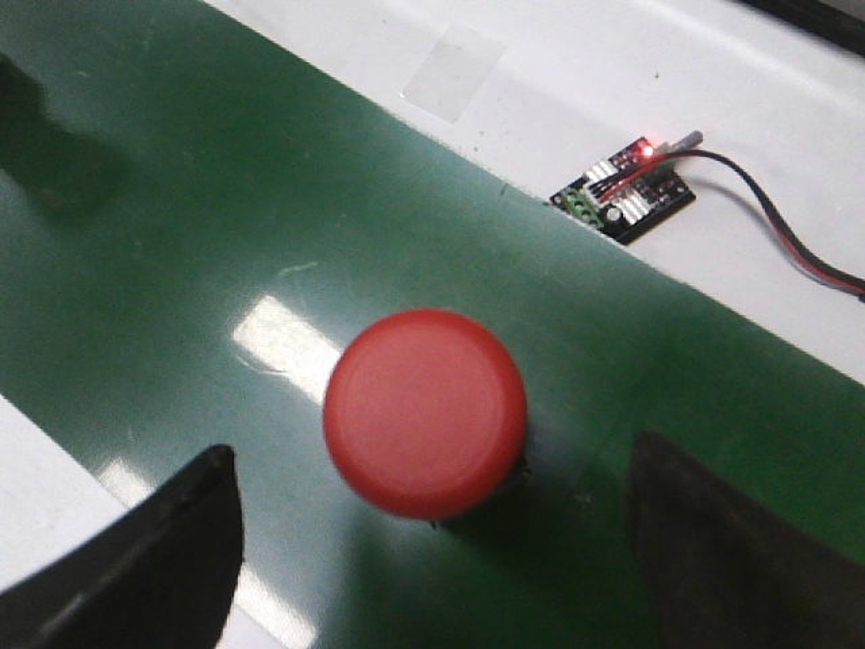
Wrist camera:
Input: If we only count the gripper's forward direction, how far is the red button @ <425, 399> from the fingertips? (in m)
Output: 0.012 m
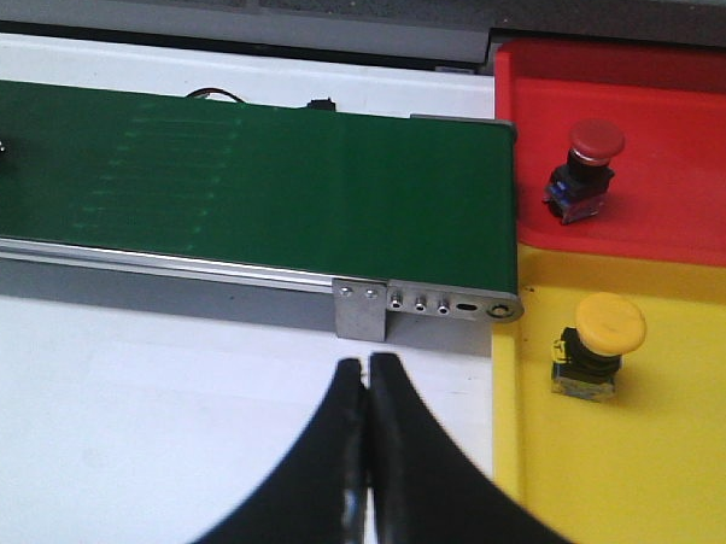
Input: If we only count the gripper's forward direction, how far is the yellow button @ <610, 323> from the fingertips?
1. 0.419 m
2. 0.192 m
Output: 2.
